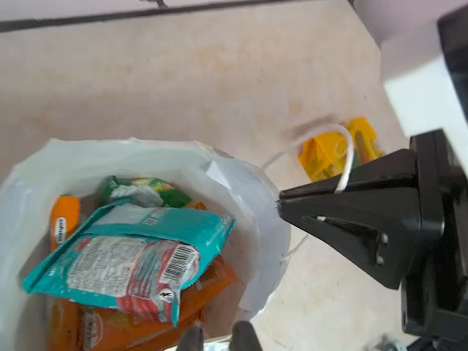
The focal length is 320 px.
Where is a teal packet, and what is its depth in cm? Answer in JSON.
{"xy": [138, 253], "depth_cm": 26.7}
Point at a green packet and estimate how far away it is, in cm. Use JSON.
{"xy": [148, 191], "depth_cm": 36.4}
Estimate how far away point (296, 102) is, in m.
0.671
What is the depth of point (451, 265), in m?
0.163
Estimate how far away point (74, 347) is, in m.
0.289
